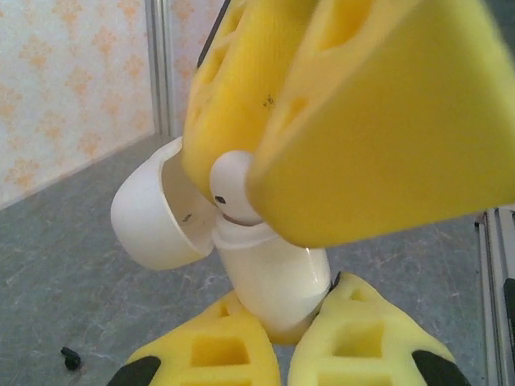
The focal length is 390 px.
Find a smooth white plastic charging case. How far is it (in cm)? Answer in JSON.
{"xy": [163, 220], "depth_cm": 6.9}
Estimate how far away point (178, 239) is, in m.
0.070
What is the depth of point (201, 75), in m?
0.097
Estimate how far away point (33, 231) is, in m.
0.576
